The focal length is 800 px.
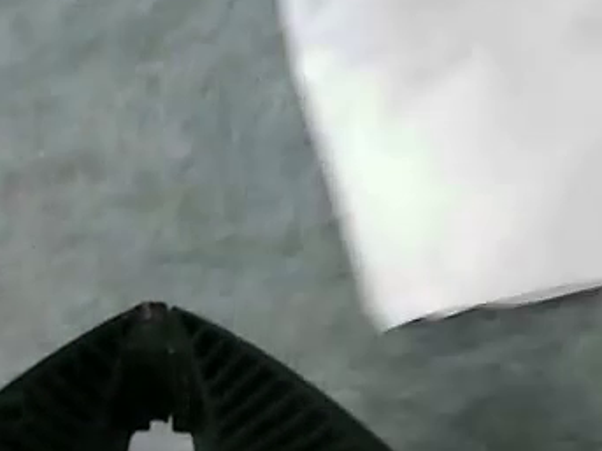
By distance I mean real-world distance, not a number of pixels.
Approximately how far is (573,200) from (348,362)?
0.086 m

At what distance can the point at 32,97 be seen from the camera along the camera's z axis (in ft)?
0.783

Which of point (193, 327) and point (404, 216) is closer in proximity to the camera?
point (193, 327)

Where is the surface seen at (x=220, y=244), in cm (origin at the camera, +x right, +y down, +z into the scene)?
(-2.5, 0.6, 25.2)

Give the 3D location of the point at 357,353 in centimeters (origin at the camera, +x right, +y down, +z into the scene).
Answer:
(1.7, 4.0, 26.1)

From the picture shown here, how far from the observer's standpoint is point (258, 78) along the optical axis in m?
0.246

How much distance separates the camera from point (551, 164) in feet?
0.853

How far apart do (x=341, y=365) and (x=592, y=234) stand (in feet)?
0.289

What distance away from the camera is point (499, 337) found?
26.5 cm

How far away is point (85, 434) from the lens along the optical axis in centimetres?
9.7

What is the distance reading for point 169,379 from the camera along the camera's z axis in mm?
118

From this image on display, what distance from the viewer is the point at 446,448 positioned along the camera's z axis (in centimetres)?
26.8

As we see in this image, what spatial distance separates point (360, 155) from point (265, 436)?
163mm

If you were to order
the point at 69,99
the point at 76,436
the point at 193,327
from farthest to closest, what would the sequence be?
the point at 69,99 > the point at 193,327 > the point at 76,436

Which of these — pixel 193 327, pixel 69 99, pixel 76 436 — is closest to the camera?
pixel 76 436

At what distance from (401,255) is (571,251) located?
5.3 cm

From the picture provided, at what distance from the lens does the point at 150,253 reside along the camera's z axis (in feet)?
0.818

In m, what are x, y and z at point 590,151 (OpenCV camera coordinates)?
(0.089, -0.023, 0.261)

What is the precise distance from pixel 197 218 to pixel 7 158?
62 mm

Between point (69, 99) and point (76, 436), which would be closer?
point (76, 436)

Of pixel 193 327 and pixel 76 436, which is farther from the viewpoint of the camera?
pixel 193 327

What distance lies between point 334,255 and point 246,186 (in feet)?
0.115

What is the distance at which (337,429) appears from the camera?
3.96 inches
